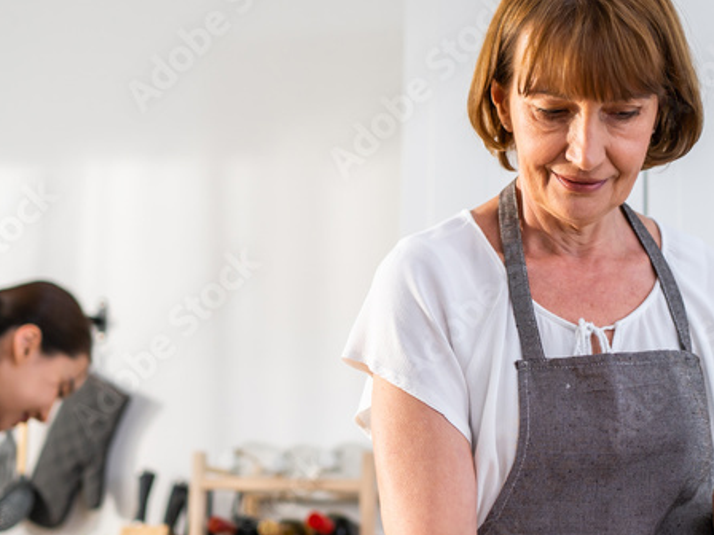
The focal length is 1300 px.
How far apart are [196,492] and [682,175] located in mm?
1148

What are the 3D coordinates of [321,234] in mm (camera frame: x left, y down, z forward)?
(83, -75, 3009)

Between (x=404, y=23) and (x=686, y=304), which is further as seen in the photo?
(x=404, y=23)

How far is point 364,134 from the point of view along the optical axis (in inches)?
119

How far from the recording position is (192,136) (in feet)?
10.3

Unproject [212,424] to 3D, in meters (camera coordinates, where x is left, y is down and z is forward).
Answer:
(0.33, 0.36, 2.99)

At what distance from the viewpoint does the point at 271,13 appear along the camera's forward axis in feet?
10.3

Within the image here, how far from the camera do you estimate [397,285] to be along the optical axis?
1175 millimetres

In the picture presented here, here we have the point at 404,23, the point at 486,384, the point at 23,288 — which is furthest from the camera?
the point at 404,23

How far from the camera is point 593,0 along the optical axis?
114cm

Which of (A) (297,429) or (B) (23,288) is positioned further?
(A) (297,429)

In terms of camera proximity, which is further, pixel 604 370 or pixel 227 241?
pixel 227 241

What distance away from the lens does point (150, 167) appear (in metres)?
3.17

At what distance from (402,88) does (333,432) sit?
0.80 metres

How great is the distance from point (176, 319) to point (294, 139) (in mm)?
509

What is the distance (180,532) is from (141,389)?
14.5 inches

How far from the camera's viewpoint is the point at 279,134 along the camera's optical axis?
10.1 feet

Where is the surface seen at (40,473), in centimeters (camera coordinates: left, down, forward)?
(74, 48, 300)

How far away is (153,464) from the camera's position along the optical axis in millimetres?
3008

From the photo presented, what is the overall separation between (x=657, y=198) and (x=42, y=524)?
1.58m

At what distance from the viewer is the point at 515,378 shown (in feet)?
3.83

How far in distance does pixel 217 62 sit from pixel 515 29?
6.73ft

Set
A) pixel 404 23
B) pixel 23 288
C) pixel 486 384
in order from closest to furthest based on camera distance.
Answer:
pixel 486 384 < pixel 23 288 < pixel 404 23
